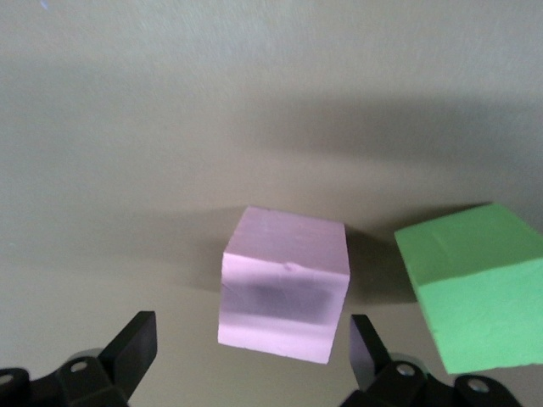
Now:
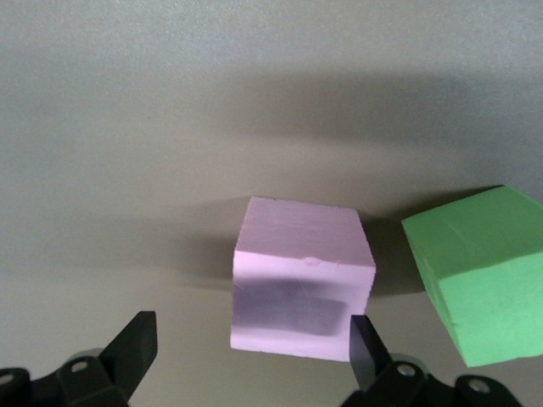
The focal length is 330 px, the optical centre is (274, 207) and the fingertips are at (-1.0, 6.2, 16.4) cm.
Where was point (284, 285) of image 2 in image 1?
[267, 287]
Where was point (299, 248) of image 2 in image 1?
[282, 254]
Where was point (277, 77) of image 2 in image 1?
[280, 95]
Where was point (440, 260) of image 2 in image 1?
[423, 269]
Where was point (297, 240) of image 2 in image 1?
[281, 247]
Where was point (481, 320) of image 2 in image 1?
[460, 328]
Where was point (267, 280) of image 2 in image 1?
[252, 281]
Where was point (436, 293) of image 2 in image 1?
[420, 300]
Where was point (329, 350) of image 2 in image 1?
[307, 351]
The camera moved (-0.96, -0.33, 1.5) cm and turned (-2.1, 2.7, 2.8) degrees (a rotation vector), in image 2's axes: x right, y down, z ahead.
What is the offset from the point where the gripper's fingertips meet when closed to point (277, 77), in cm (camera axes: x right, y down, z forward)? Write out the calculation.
Match in image 1: (280, 95)
Lens distortion: small
Without the rotation = (280, 95) rotated by (2.1, -2.7, -2.8) degrees = (259, 81)
Parallax in x = 259 - 277 = -18 px
Pixels from centre = 259 - 274 = -15 px
Depth = (focal length * move right - pixels from centre * move ahead) / parallax = (330 * (-0.96) - (-15) * 1.5) / (-18) = (-316.8 - (-22.5)) / (-18) = -294.3 / (-18) = 16.4 cm
Right of the camera = (x - centre x) * depth / focal length = (277 - 274) * 16.4 / 330 = 0.1 cm
Down from the camera = (y - centre y) * depth / focal length = (77 - 207) * 16.4 / 330 = -6.5 cm
From the fingertips = (right, down, depth) - fingertips = (0.1, -6.5, 16.4) - (-1.0, 6.2, 16.4) = (1.1, -12.7, 0.0) cm
Would the fingertips close on that exact spot? no
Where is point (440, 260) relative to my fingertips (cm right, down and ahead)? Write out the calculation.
Match in image 1: (423, 269)
Lens distortion: small
Without the rotation = (423, 269) rotated by (2.1, -2.7, -2.8) degrees = (406, 249)
Parallax in x = 406 - 440 = -34 px
Pixels from centre = 406 - 274 = 132 px
Depth = (focal length * move right - pixels from centre * move ahead) / parallax = (330 * (-0.96) - 132 * 1.5) / (-34) = (-316.8 - 198) / (-34) = -514.8 / (-34) = 15.1 cm
Right of the camera = (x - centre x) * depth / focal length = (440 - 274) * 15.1 / 330 = 7.6 cm
Down from the camera = (y - centre y) * depth / focal length = (260 - 207) * 15.1 / 330 = 2.4 cm
From the fingertips = (right, down, depth) - fingertips = (7.6, 2.4, 15.1) - (-1.0, 6.2, 16.4) = (8.6, -3.8, -1.3) cm
Would the fingertips close on that exact spot? no
